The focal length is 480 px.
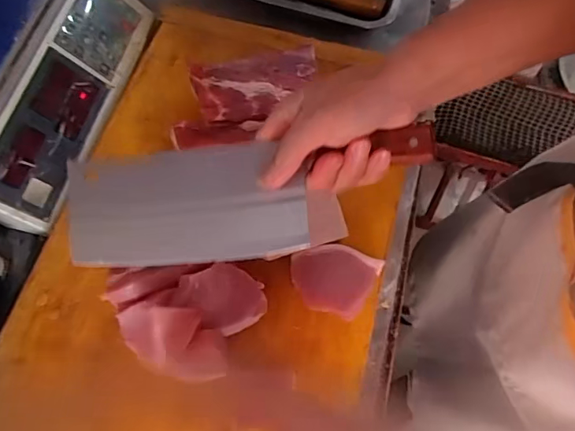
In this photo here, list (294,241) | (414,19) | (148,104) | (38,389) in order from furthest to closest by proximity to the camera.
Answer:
(414,19) → (148,104) → (38,389) → (294,241)

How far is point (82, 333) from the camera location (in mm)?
468

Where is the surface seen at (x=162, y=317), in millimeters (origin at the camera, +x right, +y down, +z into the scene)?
(-103, 84, 391)

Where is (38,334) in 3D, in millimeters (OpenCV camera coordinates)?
(-243, 116, 464)

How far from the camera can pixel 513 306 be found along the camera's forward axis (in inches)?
19.48

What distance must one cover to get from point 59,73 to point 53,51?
2.5 centimetres

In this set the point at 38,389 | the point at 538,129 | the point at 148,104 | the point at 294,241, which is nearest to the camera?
the point at 294,241

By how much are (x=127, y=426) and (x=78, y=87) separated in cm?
38.5

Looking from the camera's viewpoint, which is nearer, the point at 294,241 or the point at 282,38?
the point at 294,241

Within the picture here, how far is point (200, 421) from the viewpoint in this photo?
0.451 meters

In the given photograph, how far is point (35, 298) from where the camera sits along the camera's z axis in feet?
1.569

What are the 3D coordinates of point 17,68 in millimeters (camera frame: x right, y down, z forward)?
(-290, -158, 512)

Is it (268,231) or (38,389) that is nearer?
(268,231)

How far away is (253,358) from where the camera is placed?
0.469 m

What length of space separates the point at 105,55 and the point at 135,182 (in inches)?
10.95

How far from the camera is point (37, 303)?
476 mm

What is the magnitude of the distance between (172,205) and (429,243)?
0.577 m

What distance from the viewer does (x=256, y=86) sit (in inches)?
21.57

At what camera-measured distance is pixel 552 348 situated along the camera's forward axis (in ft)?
1.398

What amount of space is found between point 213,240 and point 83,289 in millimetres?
186

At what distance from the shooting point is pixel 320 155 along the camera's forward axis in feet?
1.221

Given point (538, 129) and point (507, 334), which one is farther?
point (538, 129)

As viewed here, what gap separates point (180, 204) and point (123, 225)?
0.052 metres
